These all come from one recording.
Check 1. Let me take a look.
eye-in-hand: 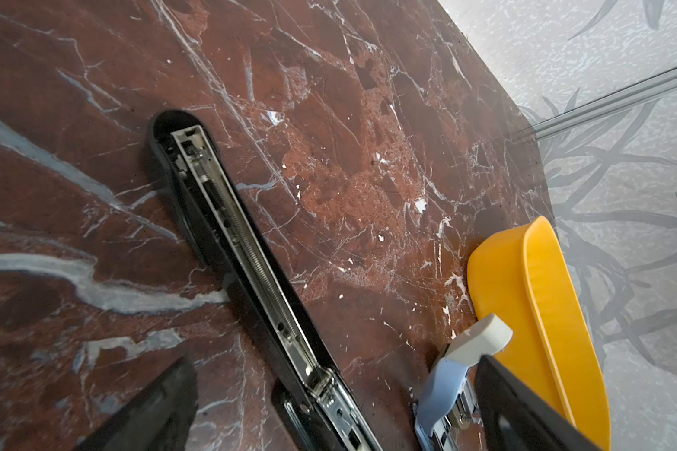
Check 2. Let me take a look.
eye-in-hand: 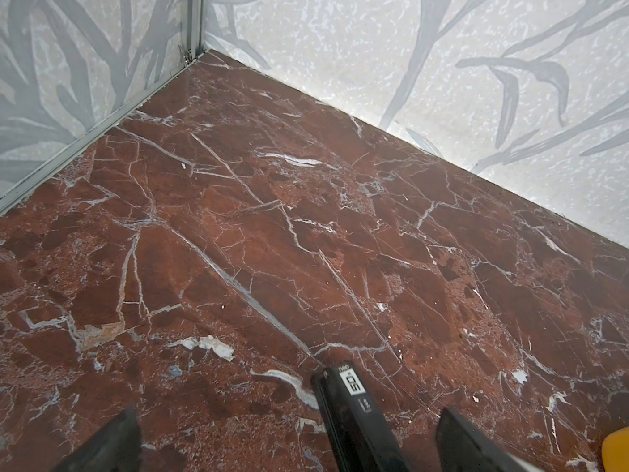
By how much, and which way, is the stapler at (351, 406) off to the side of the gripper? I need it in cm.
5.0 centimetres to the right or so.
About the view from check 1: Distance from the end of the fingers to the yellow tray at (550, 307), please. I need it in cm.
About 42.0 centimetres straight-line.
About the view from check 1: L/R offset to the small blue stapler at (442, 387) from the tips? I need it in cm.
Looks like 6.9 centimetres to the right.
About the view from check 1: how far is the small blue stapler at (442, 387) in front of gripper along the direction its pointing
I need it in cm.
Approx. 5.3 centimetres.
